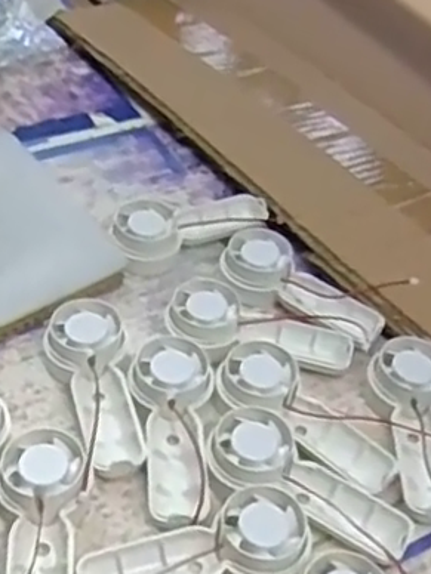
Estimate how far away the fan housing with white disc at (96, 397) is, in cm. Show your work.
Opposite edges: (70, 300), (125, 476)
True size ≈ 10.1 cm
Apparent size = √((125 − 70)² + (476 − 300)²) = 184 px
Focal length ≈ 860 px
Distance from the camera = focal length × true size ÷ apparent size = 860 × 10.1 ÷ 184 = 47.2 cm
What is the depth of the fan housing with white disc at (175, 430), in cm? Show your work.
Opposite edges: (164, 334), (194, 523)
True size ≈ 10.1 cm
Apparent size = √((194 − 164)² + (523 − 334)²) = 191 px
Distance from the camera = focal length × true size ÷ apparent size = 860 × 10.1 ÷ 191 = 45.5 cm
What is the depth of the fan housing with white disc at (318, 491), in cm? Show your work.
Opposite edges: (208, 433), (413, 533)
True size ≈ 11.7 cm
Apparent size = √((413 − 208)² + (533 − 433)²) = 228 px
Distance from the camera = focal length × true size ÷ apparent size = 860 × 11.7 ÷ 228 = 44.1 cm
